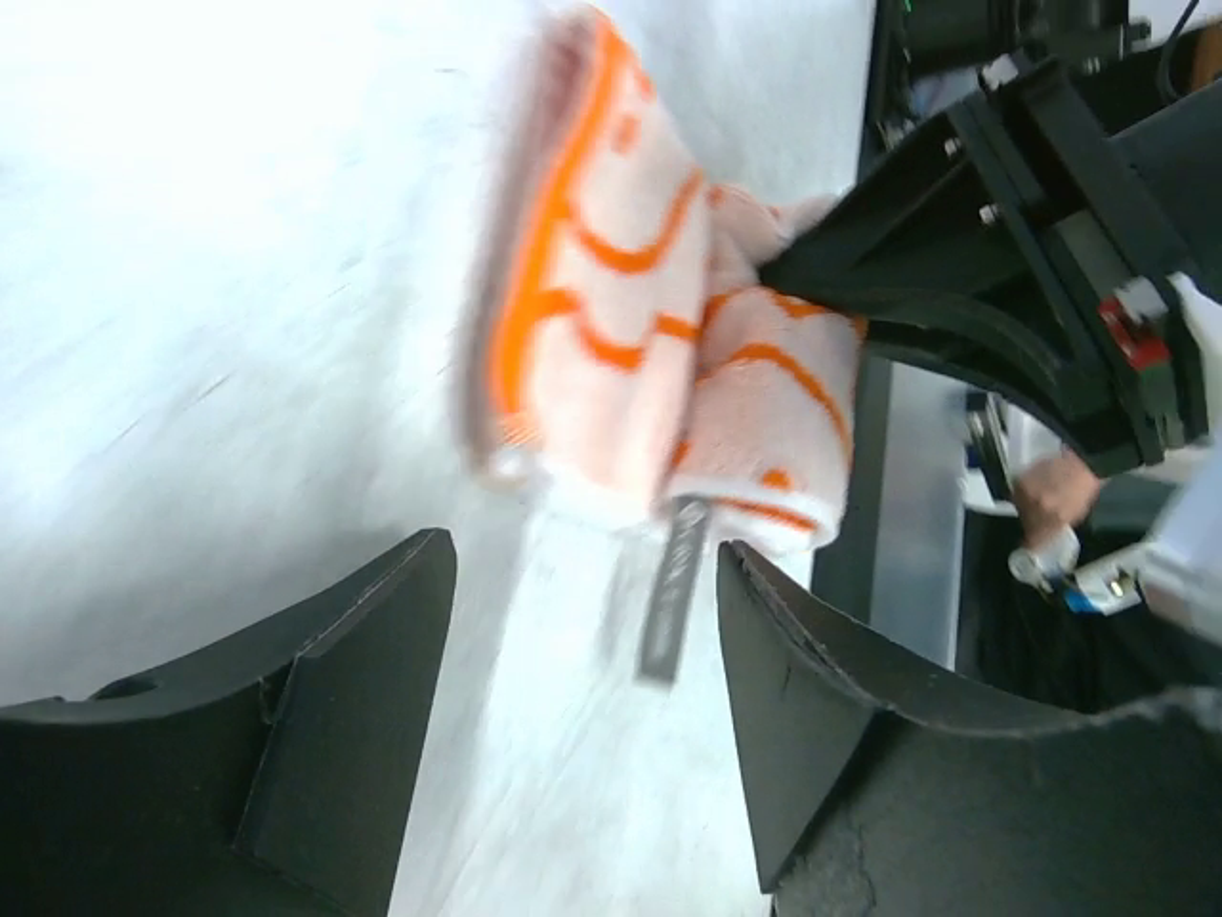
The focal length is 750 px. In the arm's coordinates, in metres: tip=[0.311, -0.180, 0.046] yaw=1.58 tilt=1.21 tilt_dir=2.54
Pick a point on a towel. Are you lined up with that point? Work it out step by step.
Towel: pixel (652, 377)
Spot straight below the gripper: (456, 541)
Gap right in the picture ≈ 0.067 m
Gap up in the picture ≈ 0.041 m
Picture right, in the arm's axes = (cos(yaw), sin(yaw)) = (cos(1.58), sin(1.58)) = (-0.009, 1.000)
Picture up, in the arm's axes = (-sin(yaw), cos(yaw)) = (-1.000, -0.009)
Move = gap right × picture right + gap up × picture up = 0.067 × (-0.009, 1.000) + 0.041 × (-1.000, -0.009) = (-0.042, 0.067) m
Goal = tip + move = (0.311, -0.180) + (-0.042, 0.067) = (0.269, -0.113) m
Distance to move = √((-0.042)² + 0.067²) = 0.079 m
Lined up (within 0.02 m)? 0.079 ≥ 0.02, so no
